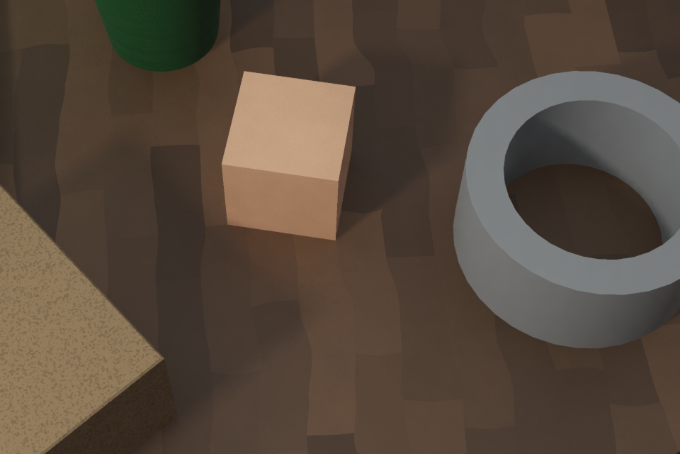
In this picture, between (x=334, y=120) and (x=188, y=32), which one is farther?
(x=188, y=32)

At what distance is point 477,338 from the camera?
51.4 cm

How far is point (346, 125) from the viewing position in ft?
1.668

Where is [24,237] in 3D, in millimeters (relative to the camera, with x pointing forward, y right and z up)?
(468, -119, -4)

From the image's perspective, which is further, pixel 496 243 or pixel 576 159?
pixel 576 159

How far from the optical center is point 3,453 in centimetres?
42.5

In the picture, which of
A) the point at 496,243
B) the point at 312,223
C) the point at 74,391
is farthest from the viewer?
the point at 312,223

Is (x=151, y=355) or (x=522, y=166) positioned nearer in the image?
(x=151, y=355)

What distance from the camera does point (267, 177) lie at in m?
0.501

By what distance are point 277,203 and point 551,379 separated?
0.134 metres

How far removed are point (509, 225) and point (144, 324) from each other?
155mm

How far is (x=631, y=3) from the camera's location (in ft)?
1.995

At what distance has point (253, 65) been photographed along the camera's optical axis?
58.2cm

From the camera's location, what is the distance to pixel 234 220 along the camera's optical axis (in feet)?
1.753

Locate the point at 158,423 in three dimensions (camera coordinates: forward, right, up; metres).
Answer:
(0.483, -0.071, -0.076)

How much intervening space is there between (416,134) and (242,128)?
9.5cm

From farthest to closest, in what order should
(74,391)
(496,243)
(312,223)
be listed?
1. (312,223)
2. (496,243)
3. (74,391)

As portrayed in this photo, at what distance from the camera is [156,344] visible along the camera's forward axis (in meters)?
0.508

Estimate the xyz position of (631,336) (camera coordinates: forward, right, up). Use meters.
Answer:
(0.510, 0.120, -0.045)

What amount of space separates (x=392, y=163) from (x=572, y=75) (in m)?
0.089

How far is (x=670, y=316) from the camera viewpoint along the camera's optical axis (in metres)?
0.519

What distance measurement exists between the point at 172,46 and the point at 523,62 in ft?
0.541

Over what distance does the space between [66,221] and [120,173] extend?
0.107ft
